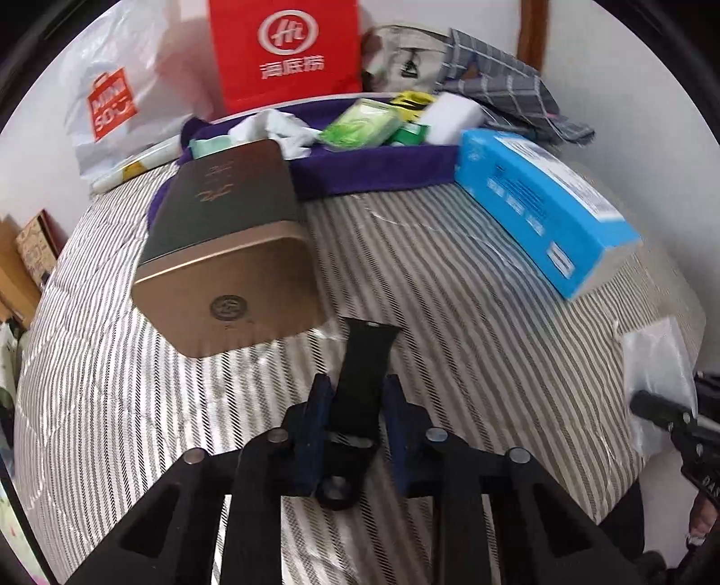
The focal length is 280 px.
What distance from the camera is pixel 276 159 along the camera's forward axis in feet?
0.446

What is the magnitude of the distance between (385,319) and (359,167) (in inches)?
5.01

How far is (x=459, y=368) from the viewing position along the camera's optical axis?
0.132m

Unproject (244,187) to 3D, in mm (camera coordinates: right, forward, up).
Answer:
(-52, 113, 59)

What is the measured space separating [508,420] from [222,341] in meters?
0.149

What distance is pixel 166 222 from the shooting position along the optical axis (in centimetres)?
10.2

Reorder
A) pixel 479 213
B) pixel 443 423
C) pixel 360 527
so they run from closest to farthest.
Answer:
pixel 360 527 < pixel 443 423 < pixel 479 213

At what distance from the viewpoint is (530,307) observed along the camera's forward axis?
152 millimetres

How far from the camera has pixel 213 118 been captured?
1.096 feet

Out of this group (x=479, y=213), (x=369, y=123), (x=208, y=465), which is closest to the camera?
(x=208, y=465)

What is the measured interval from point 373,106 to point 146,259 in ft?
0.854

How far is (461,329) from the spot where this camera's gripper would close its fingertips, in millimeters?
66

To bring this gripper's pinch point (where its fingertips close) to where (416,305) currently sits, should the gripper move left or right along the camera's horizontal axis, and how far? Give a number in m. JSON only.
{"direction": "right", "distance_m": 0.035}

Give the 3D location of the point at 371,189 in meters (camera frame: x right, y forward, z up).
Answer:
(0.013, 0.213, 0.102)

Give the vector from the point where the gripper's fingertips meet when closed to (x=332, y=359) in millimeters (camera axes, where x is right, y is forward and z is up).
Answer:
(-11, 5, 12)

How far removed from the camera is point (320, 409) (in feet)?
0.307

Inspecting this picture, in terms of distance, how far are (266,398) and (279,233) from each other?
7.8 centimetres

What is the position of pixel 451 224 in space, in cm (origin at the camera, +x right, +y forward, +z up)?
(7.4, 19.6, 6.8)

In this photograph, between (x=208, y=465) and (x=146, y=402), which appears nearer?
(x=208, y=465)

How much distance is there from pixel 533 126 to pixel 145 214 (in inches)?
21.94

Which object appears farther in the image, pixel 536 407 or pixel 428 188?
pixel 428 188

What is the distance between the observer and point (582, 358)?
0.430 ft

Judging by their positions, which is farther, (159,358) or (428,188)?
(428,188)

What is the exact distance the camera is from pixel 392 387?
0.107 meters

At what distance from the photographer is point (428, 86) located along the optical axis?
35.2cm

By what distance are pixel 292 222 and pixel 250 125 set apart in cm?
23.4

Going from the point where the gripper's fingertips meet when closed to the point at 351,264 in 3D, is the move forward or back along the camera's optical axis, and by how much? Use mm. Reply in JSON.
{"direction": "forward", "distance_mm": 41}
